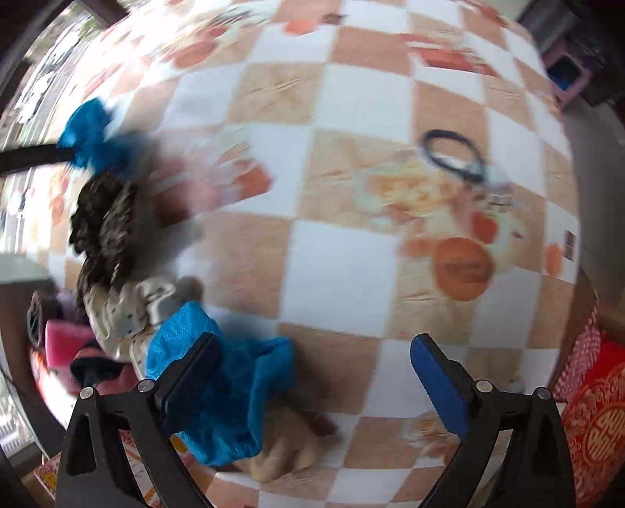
Query: Estimate the camera's range to the surface at (306, 293). No need to be exact. Don't use digits.
Result: Sixteen centimetres.
Query: Depth reading at the pale spotted cloth at pixel (130, 308)? No need to be exact. Don't use digits.
Result: Thirteen centimetres.
Query: distance camera the surface at (379, 295)
No need to be exact. Don't use digits.
Result: Fifteen centimetres.
Query: How far off is the surface at (179, 160) from whoever took this picture? No need to be exact. Don't use digits.
Result: Sixteen centimetres.
